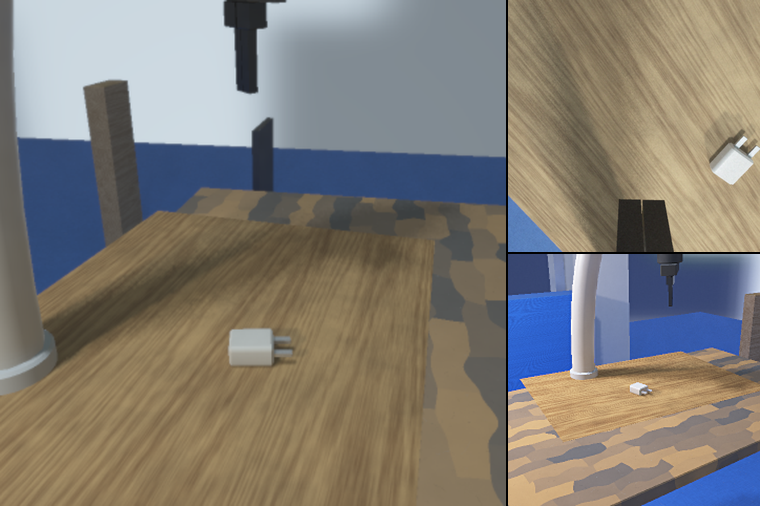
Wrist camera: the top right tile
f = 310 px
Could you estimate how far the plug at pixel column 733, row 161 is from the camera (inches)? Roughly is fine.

15 inches.

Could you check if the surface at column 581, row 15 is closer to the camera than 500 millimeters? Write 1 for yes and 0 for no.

1

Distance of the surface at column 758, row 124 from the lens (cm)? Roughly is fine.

The depth is 39 centimeters.

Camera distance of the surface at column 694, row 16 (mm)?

About 352 millimeters from the camera.

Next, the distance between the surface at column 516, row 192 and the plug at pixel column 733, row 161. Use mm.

Best guess: 304 millimeters.

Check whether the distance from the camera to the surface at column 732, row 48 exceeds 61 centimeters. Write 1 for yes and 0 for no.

0

